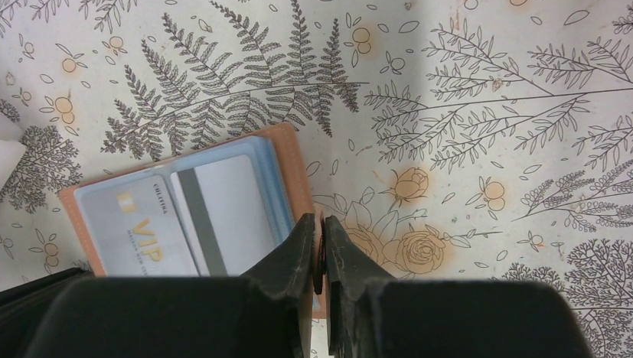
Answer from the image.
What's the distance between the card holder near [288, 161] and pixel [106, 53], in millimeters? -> 126
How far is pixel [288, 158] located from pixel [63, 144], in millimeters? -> 145
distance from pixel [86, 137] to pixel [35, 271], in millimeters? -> 103
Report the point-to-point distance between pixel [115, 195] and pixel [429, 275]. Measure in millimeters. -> 186
